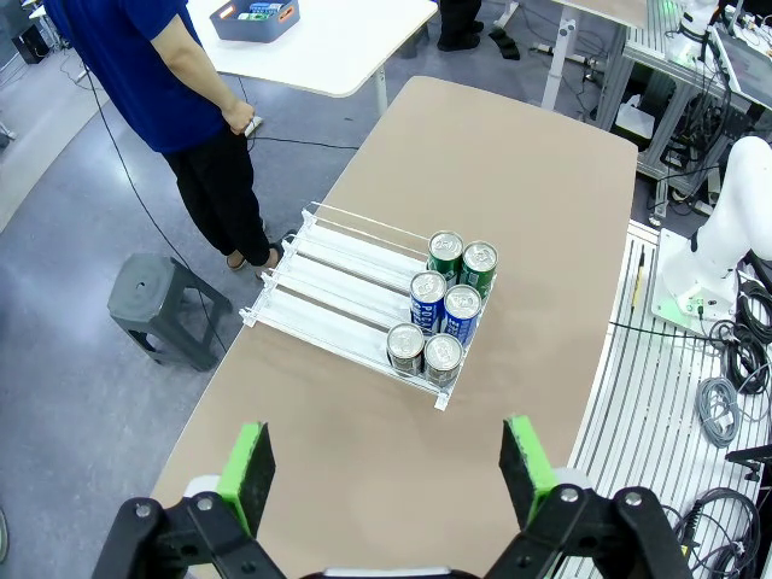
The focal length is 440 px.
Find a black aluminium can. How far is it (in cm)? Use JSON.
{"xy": [405, 337], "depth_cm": 58.8}
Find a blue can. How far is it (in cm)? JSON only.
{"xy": [427, 286], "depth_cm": 60.1}
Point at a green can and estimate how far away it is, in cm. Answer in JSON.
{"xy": [480, 258], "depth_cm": 61.4}
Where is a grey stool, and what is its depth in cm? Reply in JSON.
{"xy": [146, 298], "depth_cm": 133.1}
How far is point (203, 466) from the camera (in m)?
0.64
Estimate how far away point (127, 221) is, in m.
2.03
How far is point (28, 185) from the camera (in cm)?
227.7
